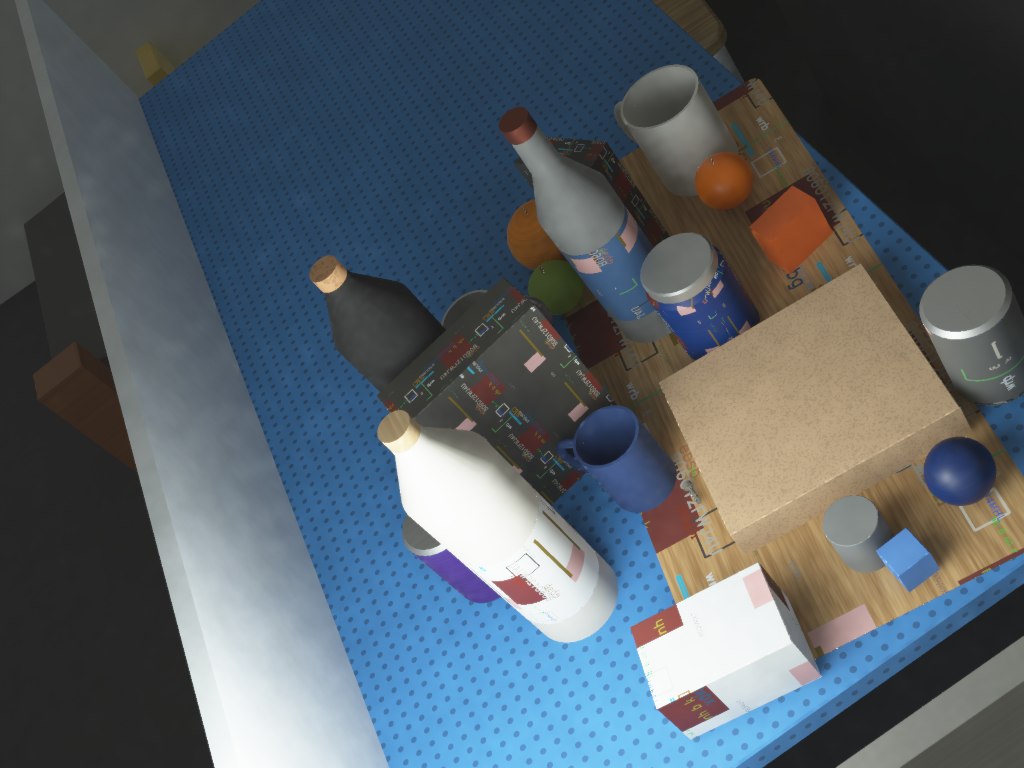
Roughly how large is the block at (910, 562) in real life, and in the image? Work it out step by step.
Physical span ≈ 4.1 cm
Edges: (892, 539), (924, 580)
Span in the image = √((924 − 892)² + (580 − 539)²) = 52 px
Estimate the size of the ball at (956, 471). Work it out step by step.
Physical span ≈ 5.5 cm
Edges: (924, 471), (995, 471)
Span in the image = 995 − 924 = 71 px
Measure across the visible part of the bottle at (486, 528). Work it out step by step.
Physical span ≈ 8.5 cm
Edges: (457, 557), (530, 485)
Span in the image = √((530 − 457)² + (557 − 485)²) = 103 px
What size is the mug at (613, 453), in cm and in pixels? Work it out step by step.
Physical span ≈ 10.6 cm
Edges: (584, 420), (658, 505)
Span in the image = √((658 − 584)² + (505 − 420)²) = 113 px
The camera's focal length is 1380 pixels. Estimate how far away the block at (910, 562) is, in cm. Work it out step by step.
Depth = focal length × physical span / span in the image = 1380 × 4.1 / 52 = 108.8 cm
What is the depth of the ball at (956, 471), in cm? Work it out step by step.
Depth = focal length × physical span / span in the image = 1380 × 5.5 / 71 = 106.9 cm
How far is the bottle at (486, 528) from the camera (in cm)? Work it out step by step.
Depth = focal length × physical span / span in the image = 1380 × 8.5 / 103 = 113.9 cm
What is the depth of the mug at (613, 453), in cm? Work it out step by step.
Depth = focal length × physical span / span in the image = 1380 × 10.6 / 113 = 129.5 cm
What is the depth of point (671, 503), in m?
1.294
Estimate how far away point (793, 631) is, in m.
1.109
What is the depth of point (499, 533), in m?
1.130
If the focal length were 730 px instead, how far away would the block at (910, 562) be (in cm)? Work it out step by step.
Depth = focal length × physical span / span in the image = 730 × 4.1 / 52 = 57.6 cm
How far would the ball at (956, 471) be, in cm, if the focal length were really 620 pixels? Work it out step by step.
Depth = focal length × physical span / span in the image = 620 × 5.5 / 71 = 48.0 cm
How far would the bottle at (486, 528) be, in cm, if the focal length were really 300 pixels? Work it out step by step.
Depth = focal length × physical span / span in the image = 300 × 8.5 / 103 = 24.8 cm
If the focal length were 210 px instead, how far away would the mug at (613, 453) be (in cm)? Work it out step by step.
Depth = focal length × physical span / span in the image = 210 × 10.6 / 113 = 19.7 cm
